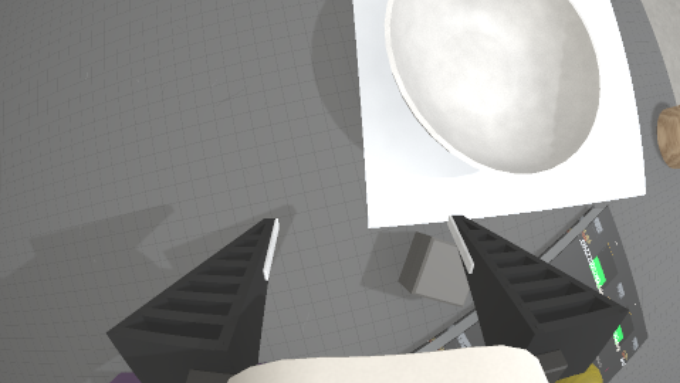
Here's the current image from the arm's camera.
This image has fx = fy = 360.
**Question:** how far between the bowl at (494, 60) and the spot at pixel (601, 227)
Measure in centimetres. Use a full sentence.
**Answer:** The distance of the bowl at (494, 60) from the spot at pixel (601, 227) is about 14.4 centimetres.

**Question:** Say the depth of the cube at (435, 271). Measure in centimetres. Use a full sentence.
**Answer:** The z-distance from the camera to the cube at (435, 271) is 18.2 centimetres.

**Question:** How distant is the spot at pixel (75, 148) from the cube at (435, 271), in centimetres? Use a full sentence.
**Answer:** Measured point to point, the cube at (435, 271) and the spot at pixel (75, 148) are 24.3 centimetres apart.

**Question:** how far the spot at pixel (358, 237) from the spot at pixel (551, 121)
Measure in centimetres. Use a full sentence.
**Answer:** A string stretched from the spot at pixel (358, 237) to the spot at pixel (551, 121) would measure 14.9 centimetres.

